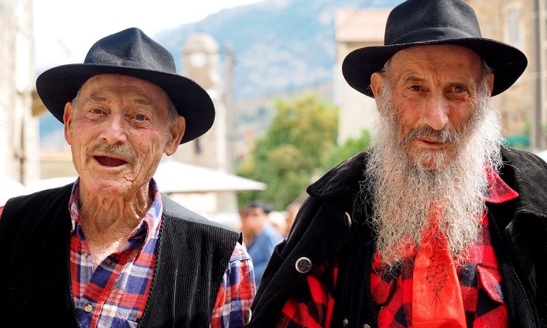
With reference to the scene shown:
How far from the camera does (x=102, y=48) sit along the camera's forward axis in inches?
111

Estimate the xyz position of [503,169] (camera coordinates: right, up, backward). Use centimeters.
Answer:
(103, -2, -285)

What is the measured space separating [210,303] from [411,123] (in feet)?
3.86

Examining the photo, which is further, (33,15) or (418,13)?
(33,15)

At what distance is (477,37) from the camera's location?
8.55ft

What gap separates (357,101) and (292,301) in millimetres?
27047

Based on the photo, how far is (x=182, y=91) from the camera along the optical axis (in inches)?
117

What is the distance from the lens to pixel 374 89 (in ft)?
10.0

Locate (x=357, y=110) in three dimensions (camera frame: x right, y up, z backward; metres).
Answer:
(3.89, 2.47, -29.27)

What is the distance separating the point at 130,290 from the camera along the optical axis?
2689 millimetres

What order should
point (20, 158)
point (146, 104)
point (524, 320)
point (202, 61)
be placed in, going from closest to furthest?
point (524, 320)
point (146, 104)
point (20, 158)
point (202, 61)

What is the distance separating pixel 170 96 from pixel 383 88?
3.29ft

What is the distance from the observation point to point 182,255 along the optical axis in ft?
9.25

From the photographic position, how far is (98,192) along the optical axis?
9.02 ft

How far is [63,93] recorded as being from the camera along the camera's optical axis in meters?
3.00

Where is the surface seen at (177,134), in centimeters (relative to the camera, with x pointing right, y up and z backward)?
(-48, 15, -315)

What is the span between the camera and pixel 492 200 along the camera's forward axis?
8.91 feet

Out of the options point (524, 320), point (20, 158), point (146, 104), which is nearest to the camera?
point (524, 320)

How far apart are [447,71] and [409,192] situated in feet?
1.80

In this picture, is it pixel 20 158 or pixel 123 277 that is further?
pixel 20 158

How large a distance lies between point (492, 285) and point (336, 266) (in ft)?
2.22

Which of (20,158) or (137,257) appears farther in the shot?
(20,158)

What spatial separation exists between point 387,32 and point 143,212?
1.40 metres
